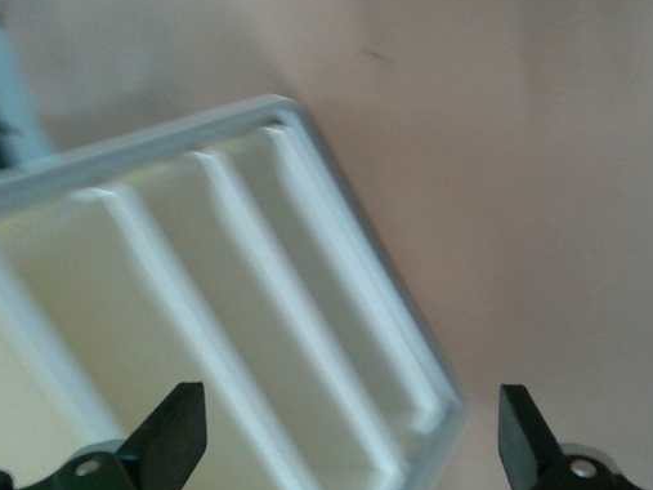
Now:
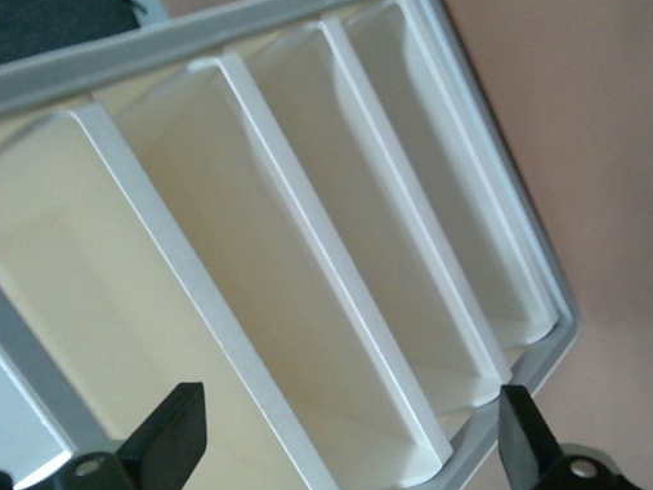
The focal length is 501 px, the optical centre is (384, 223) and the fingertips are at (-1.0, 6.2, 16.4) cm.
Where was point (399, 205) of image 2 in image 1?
[289, 313]
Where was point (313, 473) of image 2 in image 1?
out of view
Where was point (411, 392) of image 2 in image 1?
out of view
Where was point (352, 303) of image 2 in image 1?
[248, 411]
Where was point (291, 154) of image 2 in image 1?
[183, 272]
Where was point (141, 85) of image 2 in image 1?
[29, 218]
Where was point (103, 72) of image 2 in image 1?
out of view
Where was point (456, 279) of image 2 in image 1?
[349, 377]
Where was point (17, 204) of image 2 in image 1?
out of view
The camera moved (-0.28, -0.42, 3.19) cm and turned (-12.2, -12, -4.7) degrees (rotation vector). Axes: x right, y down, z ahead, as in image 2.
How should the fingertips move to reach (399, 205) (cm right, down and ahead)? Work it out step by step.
In image 1: (289, 313)
Lens distortion: small
Corrected for the turn = (289, 313) rotated by (12.2, 12, 4.7) degrees = (393, 201)
Disparity in x = 393 - 399 = -6 px, too small to triangulate
Depth ~ 31.2 cm
Right of the camera = (x - centre x) * depth / focal length = (399 - 384) * 31.2 / 501 = 0.9 cm
Down from the camera = (y - centre y) * depth / focal length = (205 - 223) * 31.2 / 501 = -1.1 cm
Offset = (right, down, depth) - fingertips = (0.9, -1.1, 31.2) - (-1.0, 6.2, 16.4) = (1.9, -7.3, 14.8) cm
Would the fingertips close on that exact spot? no
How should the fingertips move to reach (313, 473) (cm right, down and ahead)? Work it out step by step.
In image 1: out of view, so can't triangulate
Depth ~ 23.8 cm
Right of the camera = (x - centre x) * depth / focal length = (313 - 384) * 23.8 / 501 = -3.4 cm
Down from the camera = (y - centre y) * depth / focal length = (473 - 223) * 23.8 / 501 = 11.9 cm
Offset = (right, down, depth) - fingertips = (-3.4, 11.9, 23.8) - (-1.0, 6.2, 16.4) = (-2.4, 5.7, 7.4) cm
Would the fingertips close on that exact spot? no
